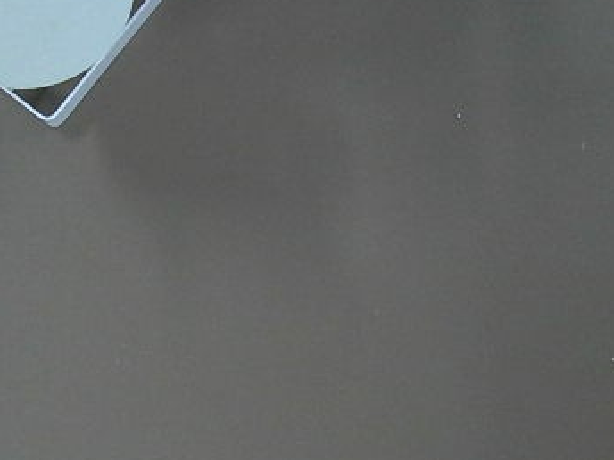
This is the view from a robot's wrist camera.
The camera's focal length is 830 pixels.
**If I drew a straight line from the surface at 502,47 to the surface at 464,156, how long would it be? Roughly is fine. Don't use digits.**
five centimetres

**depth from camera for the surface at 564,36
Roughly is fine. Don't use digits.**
forty centimetres

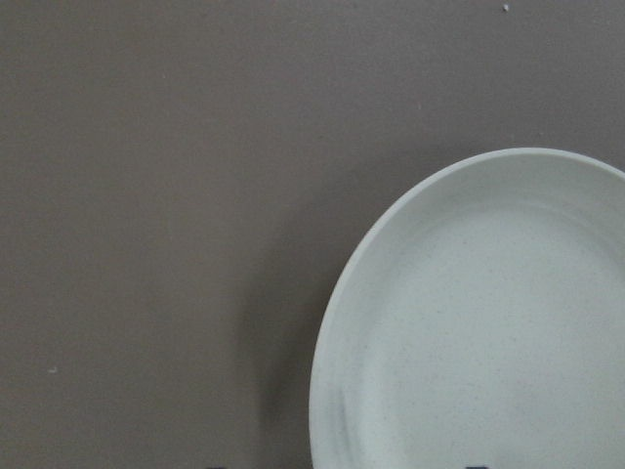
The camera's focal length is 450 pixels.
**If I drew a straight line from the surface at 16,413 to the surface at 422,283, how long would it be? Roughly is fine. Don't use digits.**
sixteen centimetres

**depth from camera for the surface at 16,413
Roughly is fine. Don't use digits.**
sixteen centimetres

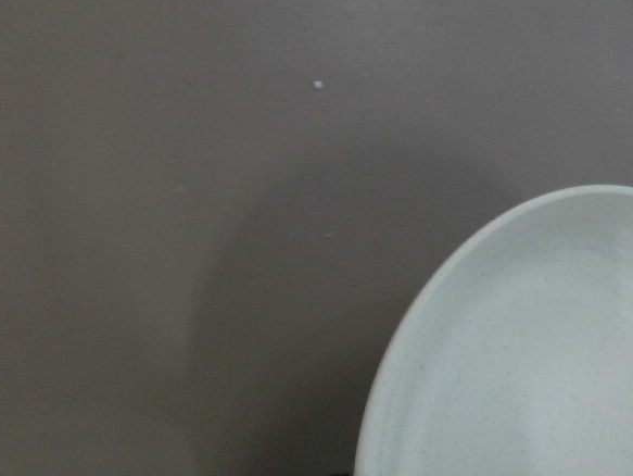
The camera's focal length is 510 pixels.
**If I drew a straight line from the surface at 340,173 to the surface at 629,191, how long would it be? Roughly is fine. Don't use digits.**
eleven centimetres

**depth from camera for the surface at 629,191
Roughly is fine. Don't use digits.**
nineteen centimetres

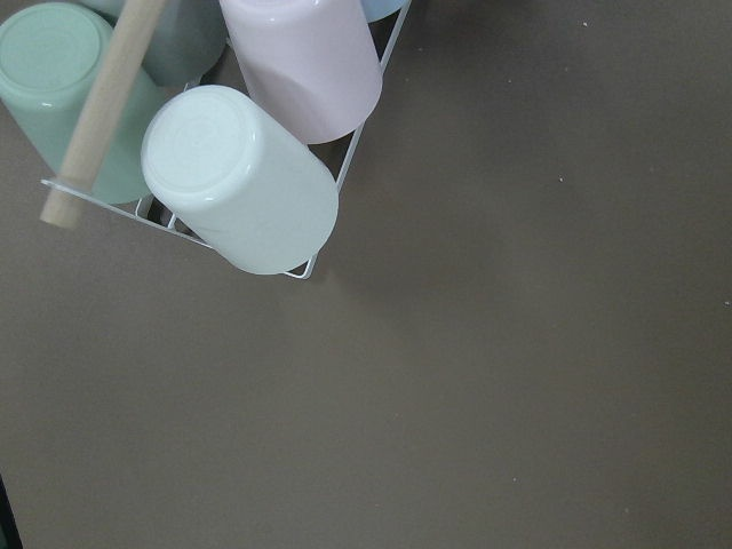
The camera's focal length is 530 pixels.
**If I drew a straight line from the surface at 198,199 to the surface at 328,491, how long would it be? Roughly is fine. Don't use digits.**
twenty-three centimetres

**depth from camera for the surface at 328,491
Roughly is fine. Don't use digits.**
thirty-six centimetres

